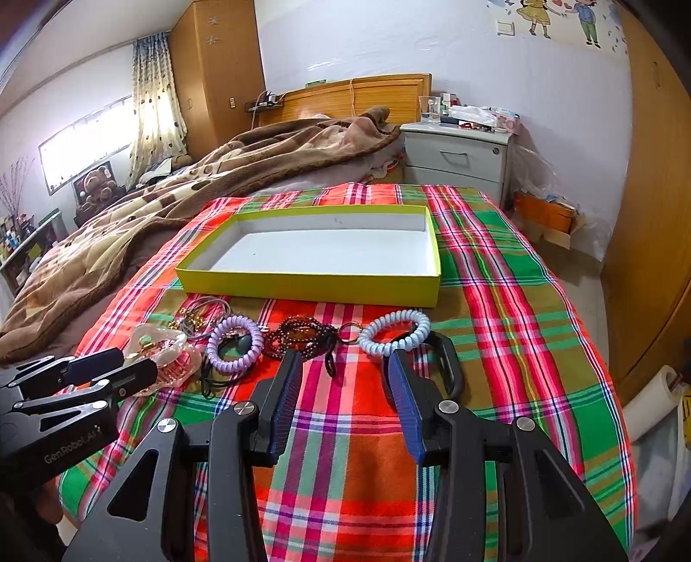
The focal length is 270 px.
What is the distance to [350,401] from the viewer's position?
0.536 ft

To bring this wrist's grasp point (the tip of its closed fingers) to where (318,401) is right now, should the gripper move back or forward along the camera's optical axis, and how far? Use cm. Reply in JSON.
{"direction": "forward", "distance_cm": 3.6}

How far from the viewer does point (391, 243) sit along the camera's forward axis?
1.008 feet

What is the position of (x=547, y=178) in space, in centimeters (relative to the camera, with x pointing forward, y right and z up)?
(81.8, 88.0, 48.1)

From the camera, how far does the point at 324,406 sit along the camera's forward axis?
6.39 inches

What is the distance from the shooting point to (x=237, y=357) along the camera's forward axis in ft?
0.660

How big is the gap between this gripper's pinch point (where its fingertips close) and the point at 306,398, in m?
0.058

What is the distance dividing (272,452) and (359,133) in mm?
1023

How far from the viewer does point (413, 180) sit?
3.107 ft

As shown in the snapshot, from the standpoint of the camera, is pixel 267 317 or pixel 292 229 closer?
pixel 267 317

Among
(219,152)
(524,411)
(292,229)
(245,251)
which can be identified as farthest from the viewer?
(219,152)

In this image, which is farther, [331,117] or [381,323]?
[331,117]

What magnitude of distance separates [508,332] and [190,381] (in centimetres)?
26.7

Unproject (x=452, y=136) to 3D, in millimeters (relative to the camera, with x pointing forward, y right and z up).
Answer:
(747, 375, 528)

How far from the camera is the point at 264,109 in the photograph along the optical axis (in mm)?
1667

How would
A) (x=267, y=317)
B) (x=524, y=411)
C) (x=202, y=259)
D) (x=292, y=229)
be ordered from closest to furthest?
(x=524, y=411)
(x=267, y=317)
(x=202, y=259)
(x=292, y=229)

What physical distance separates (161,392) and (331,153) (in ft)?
2.611

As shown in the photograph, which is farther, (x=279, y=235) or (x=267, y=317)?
(x=279, y=235)

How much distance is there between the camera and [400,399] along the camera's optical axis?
0.093m

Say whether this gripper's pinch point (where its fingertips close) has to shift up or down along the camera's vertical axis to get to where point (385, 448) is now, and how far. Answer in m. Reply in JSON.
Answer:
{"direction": "down", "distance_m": 0.056}

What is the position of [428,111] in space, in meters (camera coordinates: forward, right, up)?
(0.819, 0.327, 0.690)

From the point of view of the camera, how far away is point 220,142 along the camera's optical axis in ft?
5.508

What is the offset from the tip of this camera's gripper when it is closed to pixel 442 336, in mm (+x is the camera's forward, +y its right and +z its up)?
(51, 70, 3)

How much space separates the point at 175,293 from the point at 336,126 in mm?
1102

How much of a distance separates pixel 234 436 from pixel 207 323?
20.4 centimetres

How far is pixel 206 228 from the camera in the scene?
421 mm

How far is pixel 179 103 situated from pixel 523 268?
288.6 centimetres
